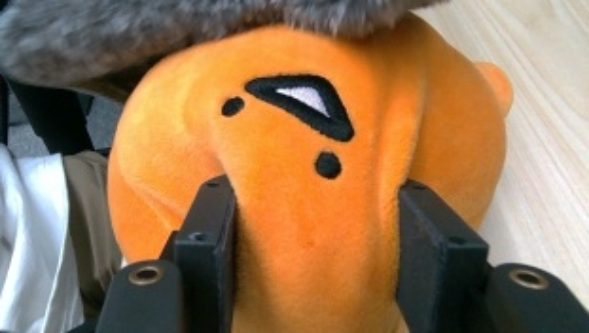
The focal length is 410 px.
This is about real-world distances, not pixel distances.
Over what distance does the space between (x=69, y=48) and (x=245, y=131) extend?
7.0 centimetres

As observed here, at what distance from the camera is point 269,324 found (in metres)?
0.085

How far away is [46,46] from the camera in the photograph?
0.124 meters

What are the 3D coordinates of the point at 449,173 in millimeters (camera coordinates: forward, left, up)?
(103, -38, -2)

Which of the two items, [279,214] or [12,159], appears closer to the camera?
[279,214]

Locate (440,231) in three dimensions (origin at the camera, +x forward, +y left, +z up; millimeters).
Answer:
(74, -26, -12)

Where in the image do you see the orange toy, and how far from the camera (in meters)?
(305, 148), 0.088 meters

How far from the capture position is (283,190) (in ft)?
0.277

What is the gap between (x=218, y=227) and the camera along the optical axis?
72 millimetres

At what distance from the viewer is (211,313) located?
7.1cm

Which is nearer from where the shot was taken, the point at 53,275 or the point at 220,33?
the point at 220,33

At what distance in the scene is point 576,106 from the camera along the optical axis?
22.3 centimetres

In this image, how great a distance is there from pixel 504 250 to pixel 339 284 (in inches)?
4.93

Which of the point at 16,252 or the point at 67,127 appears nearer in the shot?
the point at 16,252

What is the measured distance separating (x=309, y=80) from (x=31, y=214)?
26.7 cm

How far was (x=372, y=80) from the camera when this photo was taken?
0.096m

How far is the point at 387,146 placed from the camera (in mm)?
92

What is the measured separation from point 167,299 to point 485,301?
0.051 meters
